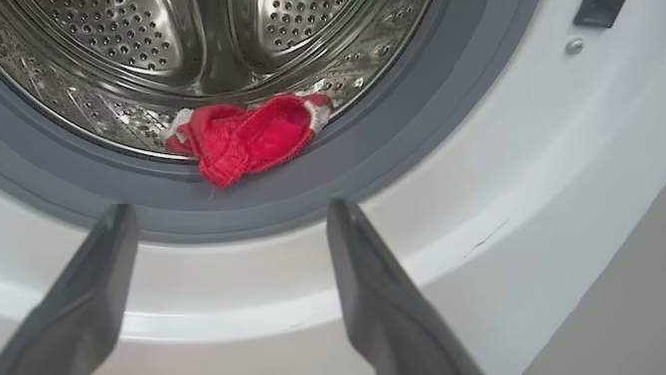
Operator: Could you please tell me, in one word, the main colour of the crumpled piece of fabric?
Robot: Red
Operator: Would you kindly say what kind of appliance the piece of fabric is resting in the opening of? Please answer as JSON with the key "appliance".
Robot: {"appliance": "washing machine"}
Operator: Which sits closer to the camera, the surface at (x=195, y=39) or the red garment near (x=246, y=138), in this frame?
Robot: The red garment near (x=246, y=138)
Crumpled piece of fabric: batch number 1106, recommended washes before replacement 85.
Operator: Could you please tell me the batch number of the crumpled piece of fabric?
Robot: The batch number of the crumpled piece of fabric is 1106.
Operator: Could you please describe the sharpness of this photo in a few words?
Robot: Slightly soft and blurry
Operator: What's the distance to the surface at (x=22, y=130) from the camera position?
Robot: 26.1 cm
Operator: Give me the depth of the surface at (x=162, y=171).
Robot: 31.8 cm
